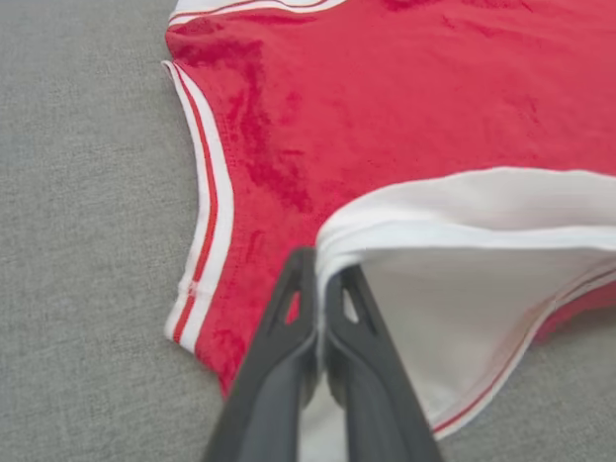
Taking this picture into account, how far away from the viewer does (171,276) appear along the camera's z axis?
0.210m

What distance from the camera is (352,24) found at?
321 millimetres

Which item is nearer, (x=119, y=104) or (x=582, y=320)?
(x=582, y=320)

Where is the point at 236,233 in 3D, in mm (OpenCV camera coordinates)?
(-32, 1, 217)

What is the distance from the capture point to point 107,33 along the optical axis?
31.5cm

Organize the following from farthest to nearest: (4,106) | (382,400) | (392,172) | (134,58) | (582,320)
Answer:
(134,58) > (4,106) > (392,172) > (582,320) > (382,400)

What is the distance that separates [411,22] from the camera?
0.331 metres

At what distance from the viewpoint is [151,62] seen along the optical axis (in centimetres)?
29.4

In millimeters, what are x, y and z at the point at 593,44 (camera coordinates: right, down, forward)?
(202, -132, 335)

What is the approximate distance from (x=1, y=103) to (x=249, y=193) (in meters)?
0.160

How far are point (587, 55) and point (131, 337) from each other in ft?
1.105

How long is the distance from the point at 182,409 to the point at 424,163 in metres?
0.165

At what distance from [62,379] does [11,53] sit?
223 millimetres

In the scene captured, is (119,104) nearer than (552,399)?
No

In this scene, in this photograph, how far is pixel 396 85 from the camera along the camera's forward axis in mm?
290

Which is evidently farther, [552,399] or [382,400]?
[552,399]

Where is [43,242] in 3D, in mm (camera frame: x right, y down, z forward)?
(-119, 5, 215)

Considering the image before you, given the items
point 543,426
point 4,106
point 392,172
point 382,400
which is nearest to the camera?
point 382,400

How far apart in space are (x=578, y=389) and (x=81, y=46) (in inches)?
13.14

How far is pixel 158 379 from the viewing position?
0.186 metres

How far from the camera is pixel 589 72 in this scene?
1.031 ft

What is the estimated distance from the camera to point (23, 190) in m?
0.231

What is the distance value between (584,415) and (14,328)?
9.24 inches
